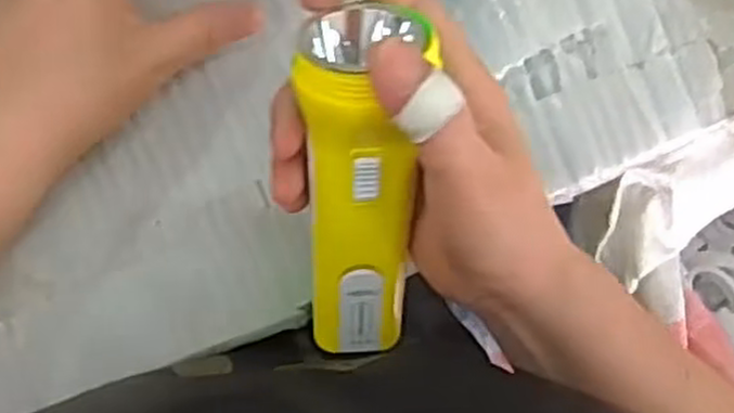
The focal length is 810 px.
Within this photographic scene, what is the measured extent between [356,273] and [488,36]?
0.514ft

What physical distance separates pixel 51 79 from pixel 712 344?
462 mm

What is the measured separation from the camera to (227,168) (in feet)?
1.287

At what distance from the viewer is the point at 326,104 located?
0.955 feet

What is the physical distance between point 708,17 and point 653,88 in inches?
1.88

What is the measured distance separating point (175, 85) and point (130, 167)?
4.6cm

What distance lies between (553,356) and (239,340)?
0.146 m

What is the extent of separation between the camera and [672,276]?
56.2 cm

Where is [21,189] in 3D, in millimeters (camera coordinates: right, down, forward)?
(-140, -7, 312)

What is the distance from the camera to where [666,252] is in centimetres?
55.8

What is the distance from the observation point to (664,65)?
1.490 feet

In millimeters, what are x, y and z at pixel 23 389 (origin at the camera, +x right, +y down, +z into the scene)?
(-163, 87, 359)

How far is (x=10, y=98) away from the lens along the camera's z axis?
1.008 feet

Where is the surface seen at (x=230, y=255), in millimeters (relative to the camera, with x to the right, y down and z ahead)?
(-68, 24, 388)

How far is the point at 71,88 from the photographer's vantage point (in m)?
0.316

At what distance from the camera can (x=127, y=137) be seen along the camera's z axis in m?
0.383

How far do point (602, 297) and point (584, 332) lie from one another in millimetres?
16

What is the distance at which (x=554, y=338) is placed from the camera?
0.340 meters
